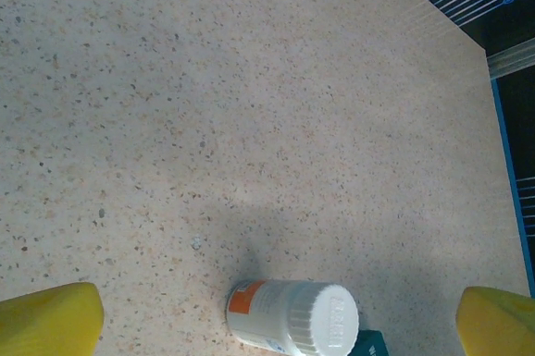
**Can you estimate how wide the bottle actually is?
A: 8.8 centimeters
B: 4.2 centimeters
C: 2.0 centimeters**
B: 4.2 centimeters

